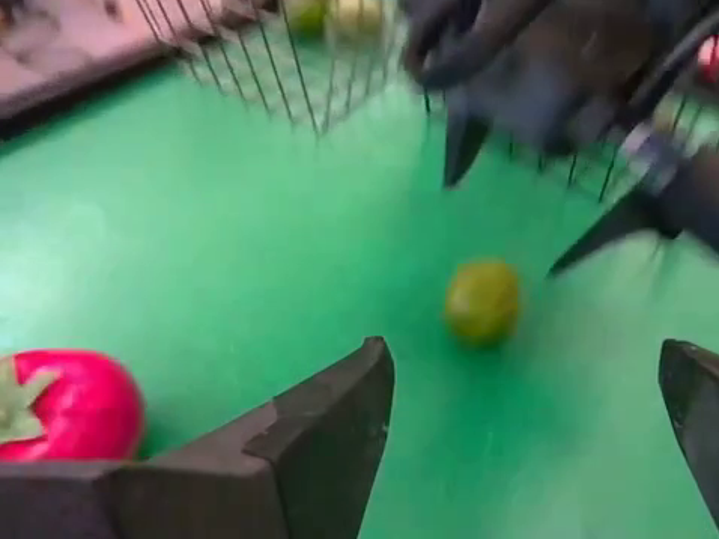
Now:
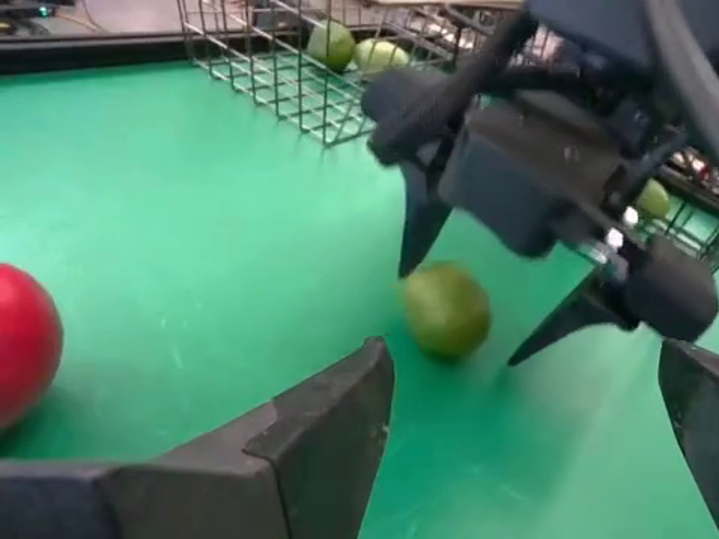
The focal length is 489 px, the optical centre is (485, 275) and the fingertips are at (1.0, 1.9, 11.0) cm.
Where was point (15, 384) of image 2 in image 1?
[122, 436]
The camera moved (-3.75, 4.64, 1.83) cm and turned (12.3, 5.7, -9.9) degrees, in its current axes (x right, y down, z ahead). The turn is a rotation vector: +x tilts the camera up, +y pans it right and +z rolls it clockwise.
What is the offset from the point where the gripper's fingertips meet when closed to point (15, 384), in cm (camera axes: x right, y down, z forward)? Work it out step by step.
In image 1: (122, 436)
Lens distortion: small
With the camera's turn undone = (122, 436) rotated by (-12.3, -5.7, 9.9) degrees = (-37, 499)
Parallax in y = 499 − 384 = 115 px
Pixels from centre = 499 − 275 = 224 px
Depth = (focal length × move down − pixels from centre × move ahead) / parallax = (489 × 4.64 − 224 × 1.83) / 115 = (2268.96 − 409.92) / 115 = 1859.04 / 115 = 16.2 cm
Right of the camera ≈ -15.8 cm
Down from the camera ≈ 3.7 cm
From the fingertips = (right, down, depth) − fingertips = (-15.8, 3.7, 16.2) − (1.0, 1.9, 11.0) = (-16.8, 1.8, 5.2) cm
If I closed now, would that point be between the fingertips? no
